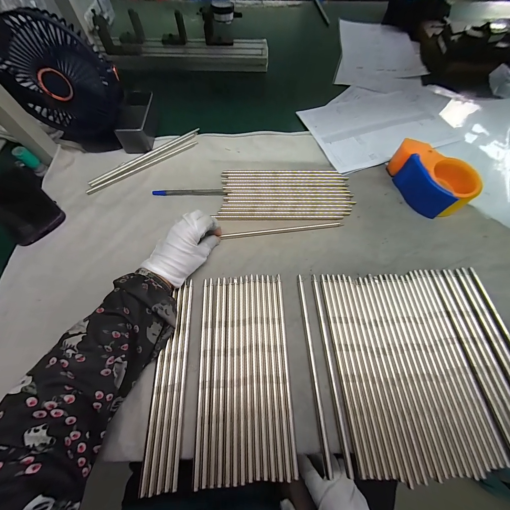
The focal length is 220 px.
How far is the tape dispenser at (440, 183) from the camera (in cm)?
37.8
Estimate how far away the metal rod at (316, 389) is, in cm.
28.0
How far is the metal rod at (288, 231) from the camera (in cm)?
36.4
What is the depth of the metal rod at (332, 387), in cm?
28.1
